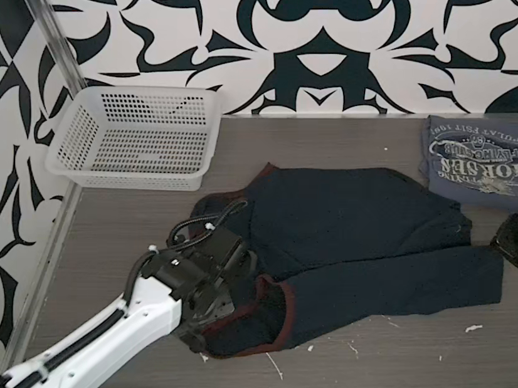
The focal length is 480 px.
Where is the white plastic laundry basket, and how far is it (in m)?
(121, 136), 1.188 m
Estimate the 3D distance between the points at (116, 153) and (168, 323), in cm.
69.7
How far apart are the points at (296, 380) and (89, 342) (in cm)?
46.1
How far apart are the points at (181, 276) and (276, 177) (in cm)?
51.7
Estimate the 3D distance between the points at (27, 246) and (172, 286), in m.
0.597
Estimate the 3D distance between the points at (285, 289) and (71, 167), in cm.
58.4
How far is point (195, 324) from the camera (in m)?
0.727
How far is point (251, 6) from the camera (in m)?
1.039
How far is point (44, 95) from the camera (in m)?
1.066
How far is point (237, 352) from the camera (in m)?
0.848
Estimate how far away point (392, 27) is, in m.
1.089
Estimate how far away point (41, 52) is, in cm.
105.9
